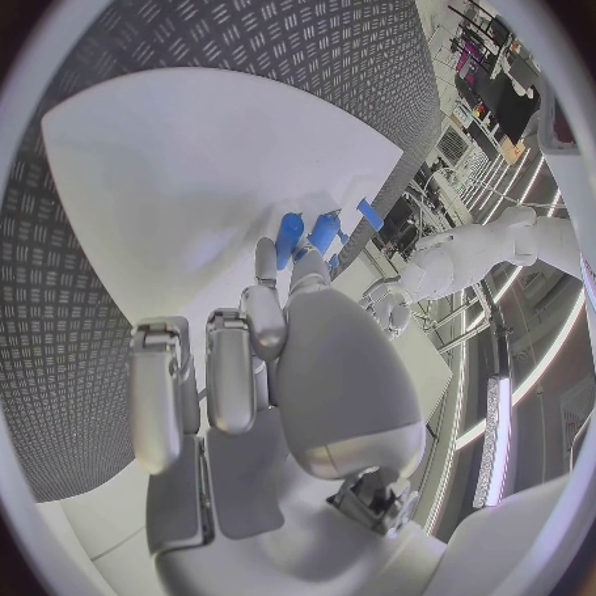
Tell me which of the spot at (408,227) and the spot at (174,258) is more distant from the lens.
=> the spot at (408,227)
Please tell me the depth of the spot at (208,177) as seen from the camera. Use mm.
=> 72 millimetres
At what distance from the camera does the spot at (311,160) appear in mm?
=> 113 millimetres
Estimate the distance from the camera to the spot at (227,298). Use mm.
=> 159 millimetres
